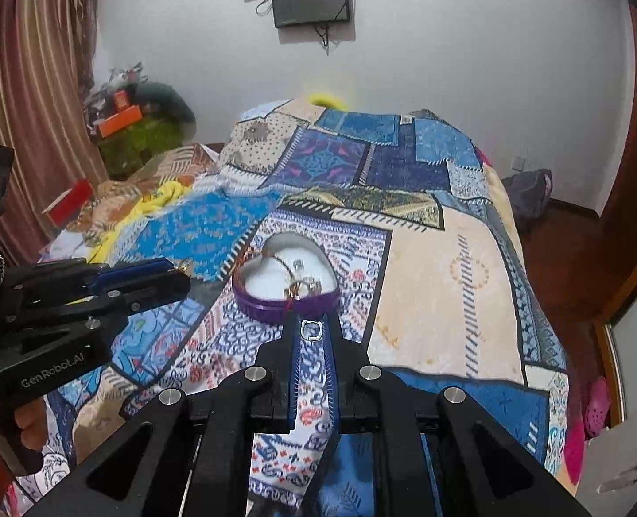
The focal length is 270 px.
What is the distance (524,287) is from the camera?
10.95 inches

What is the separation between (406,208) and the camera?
39.3cm

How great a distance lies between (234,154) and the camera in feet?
2.035

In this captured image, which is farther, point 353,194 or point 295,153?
point 295,153

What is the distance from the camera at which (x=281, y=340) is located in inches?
3.81

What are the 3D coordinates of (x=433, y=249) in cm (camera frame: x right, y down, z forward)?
(14.6, -1.0, 32.9)

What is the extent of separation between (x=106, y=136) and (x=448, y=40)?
201.4cm

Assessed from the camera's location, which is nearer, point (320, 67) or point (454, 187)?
point (454, 187)

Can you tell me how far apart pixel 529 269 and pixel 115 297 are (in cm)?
140.9

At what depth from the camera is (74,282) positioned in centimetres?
11.4

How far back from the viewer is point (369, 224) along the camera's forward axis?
0.362 m

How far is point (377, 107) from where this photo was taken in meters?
1.316

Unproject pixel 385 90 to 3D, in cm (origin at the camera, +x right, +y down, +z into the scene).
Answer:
(36.9, -89.2, 123.7)

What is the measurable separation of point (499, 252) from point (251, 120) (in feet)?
2.326

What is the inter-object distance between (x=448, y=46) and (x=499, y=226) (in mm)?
1185

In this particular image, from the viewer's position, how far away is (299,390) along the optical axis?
0.641 feet

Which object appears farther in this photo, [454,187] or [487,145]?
[487,145]

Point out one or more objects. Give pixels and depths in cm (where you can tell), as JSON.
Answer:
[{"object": "dark screen", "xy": [310, 0]}, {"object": "small silver ring", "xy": [311, 331]}, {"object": "purple heart-shaped box", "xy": [286, 290], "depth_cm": 25.4}]
